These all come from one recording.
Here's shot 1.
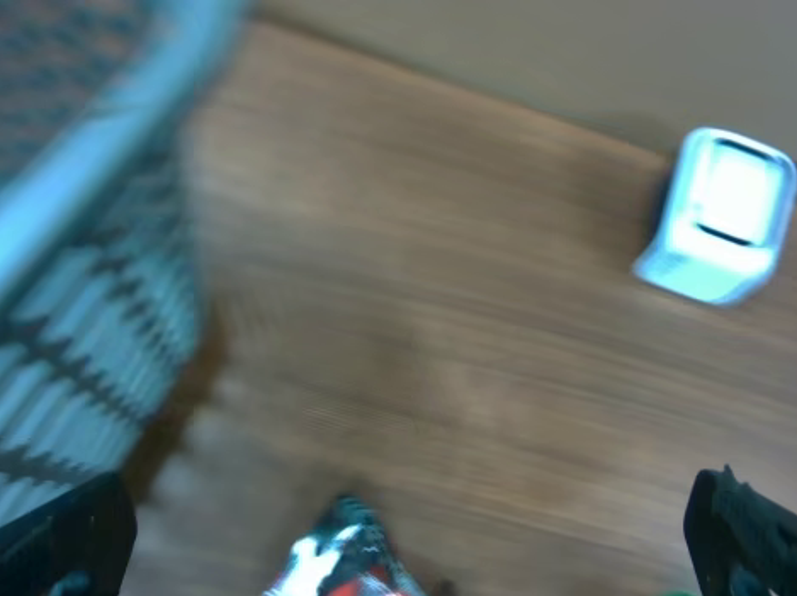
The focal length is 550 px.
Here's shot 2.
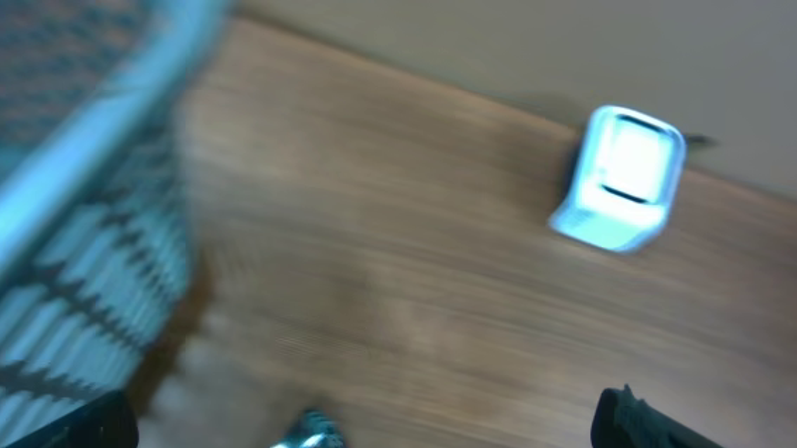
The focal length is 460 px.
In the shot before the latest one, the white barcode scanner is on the right.
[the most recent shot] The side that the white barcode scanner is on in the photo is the right.
